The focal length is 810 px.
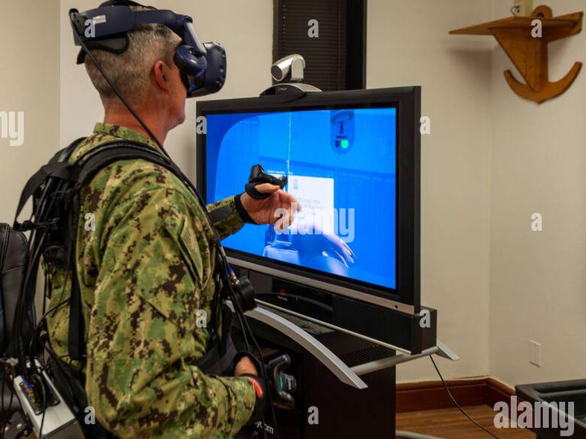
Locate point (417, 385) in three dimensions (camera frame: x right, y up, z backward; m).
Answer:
(0.68, -0.91, -4.38)

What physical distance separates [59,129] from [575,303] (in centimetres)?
255

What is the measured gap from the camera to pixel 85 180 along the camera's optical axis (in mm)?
1346

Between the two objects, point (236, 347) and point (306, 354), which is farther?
point (306, 354)

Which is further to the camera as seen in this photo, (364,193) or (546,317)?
(546,317)

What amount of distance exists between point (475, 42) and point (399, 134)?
2096 mm

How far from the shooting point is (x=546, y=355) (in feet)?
13.0

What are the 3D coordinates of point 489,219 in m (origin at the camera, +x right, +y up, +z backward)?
(1.09, 0.00, -4.46)

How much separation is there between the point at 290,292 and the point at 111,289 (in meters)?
1.89

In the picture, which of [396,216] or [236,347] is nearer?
[236,347]

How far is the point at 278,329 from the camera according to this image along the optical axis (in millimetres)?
2920

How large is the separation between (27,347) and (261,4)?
9.57ft

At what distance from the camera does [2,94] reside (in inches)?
153

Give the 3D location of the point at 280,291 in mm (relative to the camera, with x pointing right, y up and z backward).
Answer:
(-49, -282, -3164)

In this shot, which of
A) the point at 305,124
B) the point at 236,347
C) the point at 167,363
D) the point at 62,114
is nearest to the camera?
the point at 167,363

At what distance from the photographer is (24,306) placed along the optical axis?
1.50 metres

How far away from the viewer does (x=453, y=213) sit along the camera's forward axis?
4411 millimetres

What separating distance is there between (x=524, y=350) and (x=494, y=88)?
1.41 meters

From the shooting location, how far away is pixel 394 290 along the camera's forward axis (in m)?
2.56

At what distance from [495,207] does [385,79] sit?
0.92m

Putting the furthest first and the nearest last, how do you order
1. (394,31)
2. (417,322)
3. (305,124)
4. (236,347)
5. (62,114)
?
1. (394,31)
2. (62,114)
3. (305,124)
4. (417,322)
5. (236,347)

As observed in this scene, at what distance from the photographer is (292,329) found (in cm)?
281

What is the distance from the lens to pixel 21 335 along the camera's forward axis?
60.5 inches
